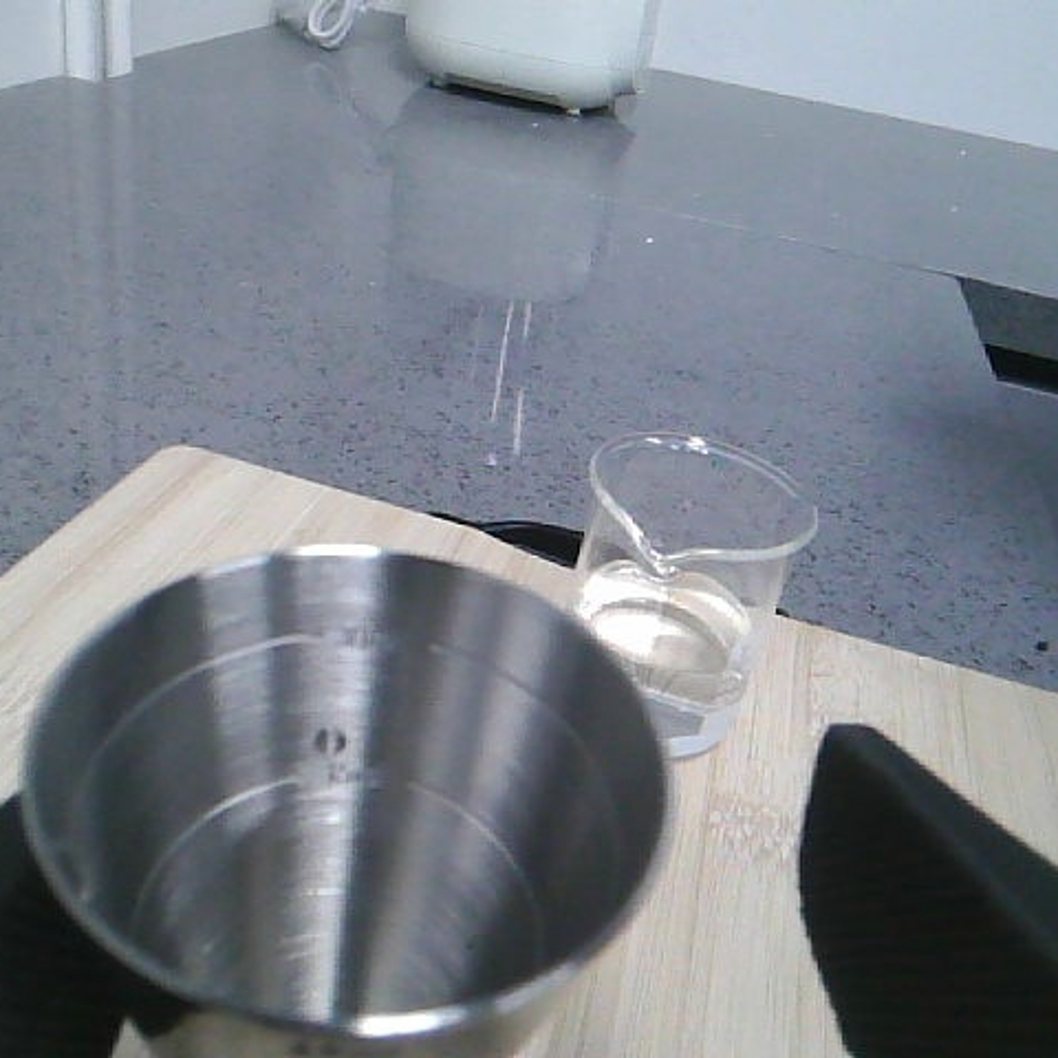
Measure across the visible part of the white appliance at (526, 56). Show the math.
Real span ≈ 20.3 cm
Edge pixels: (415, 56), (649, 56)
Span in the image = 649 - 415 = 234 px
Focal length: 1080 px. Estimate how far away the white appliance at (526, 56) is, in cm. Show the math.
Distance from the camera = focal length × real span / span in the image = 1080 × 20.3 / 234 = 93.7 cm
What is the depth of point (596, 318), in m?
0.54
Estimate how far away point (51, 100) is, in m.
0.72
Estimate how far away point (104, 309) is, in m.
0.45
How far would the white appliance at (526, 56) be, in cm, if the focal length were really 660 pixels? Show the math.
Distance from the camera = focal length × real span / span in the image = 660 × 20.3 / 234 = 57.3 cm
